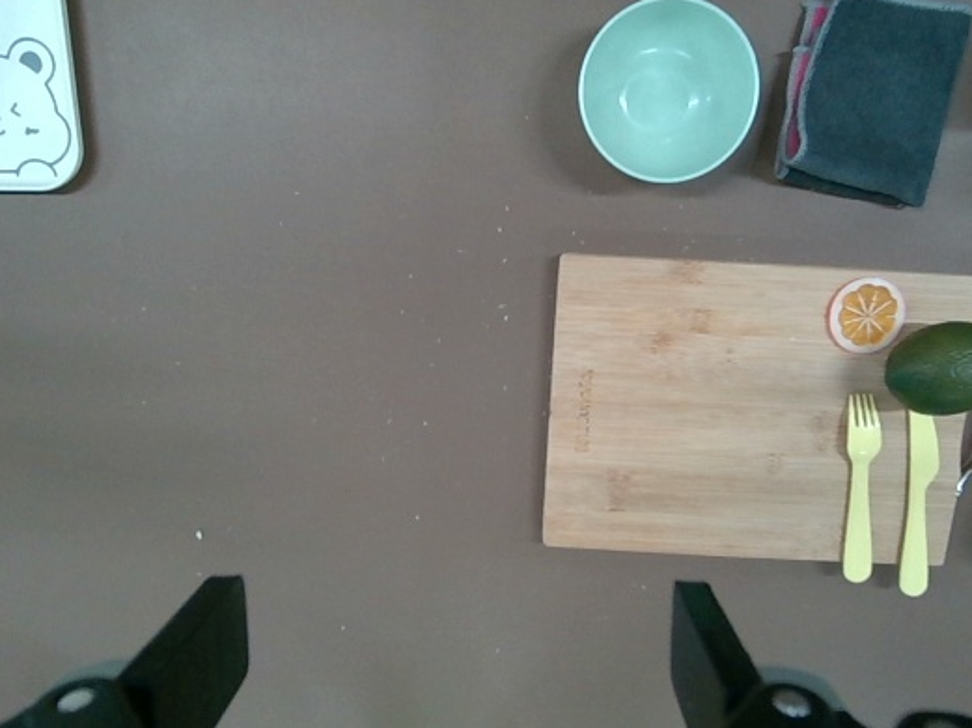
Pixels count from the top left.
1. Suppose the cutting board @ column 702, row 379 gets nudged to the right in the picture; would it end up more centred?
no
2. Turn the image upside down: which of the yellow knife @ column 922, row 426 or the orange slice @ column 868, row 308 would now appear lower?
the orange slice
